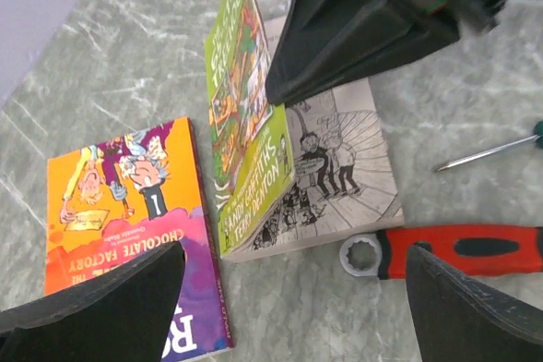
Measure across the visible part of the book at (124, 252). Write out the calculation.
Physical span: about 13.1 cm
Edges: (46, 267), (210, 236)
Span in pixels = sqrt((210 - 46)^2 + (267 - 236)^2) = 167 px
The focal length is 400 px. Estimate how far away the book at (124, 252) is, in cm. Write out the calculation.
Depth = focal length * physical span / span in pixels = 400 * 13.1 / 167 = 31.4 cm
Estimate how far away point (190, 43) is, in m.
0.389
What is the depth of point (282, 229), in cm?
27.3
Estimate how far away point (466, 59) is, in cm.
32.3
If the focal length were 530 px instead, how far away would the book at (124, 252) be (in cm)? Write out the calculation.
Depth = focal length * physical span / span in pixels = 530 * 13.1 / 167 = 41.6 cm
